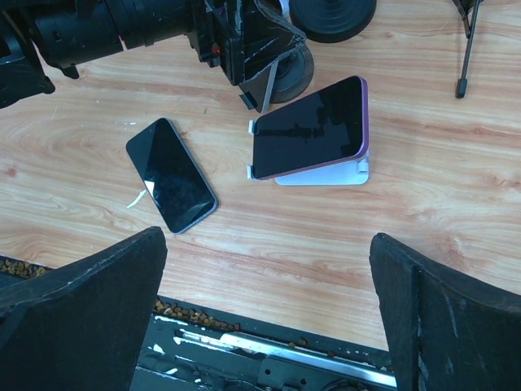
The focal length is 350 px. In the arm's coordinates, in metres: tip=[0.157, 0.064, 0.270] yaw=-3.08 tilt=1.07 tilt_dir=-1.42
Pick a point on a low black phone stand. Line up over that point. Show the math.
Low black phone stand: pixel (469, 26)
Spot straight below the gripper: (312, 251)
Gap right in the image: about 0.190 m
Gap up in the image: about 0.260 m
Image right, in the arm's axes = (cos(yaw), sin(yaw)) = (cos(-3.08), sin(-3.08)) = (-0.998, -0.062)
Image up, in the arm's axes = (-sin(yaw), cos(yaw)) = (0.062, -0.998)
Move = gap right * image right + gap up * image up = 0.190 * (-0.998, -0.062) + 0.260 * (0.062, -0.998) = (-0.174, -0.271) m
New position = tip + move = (0.157, 0.064) + (-0.174, -0.271) = (-0.017, -0.207) m
Distance to move = sqrt((-0.174)^2 + (-0.271)^2) = 0.322 m
Lined up before moving (within 0.02 m)? 0.322 >= 0.02, so no
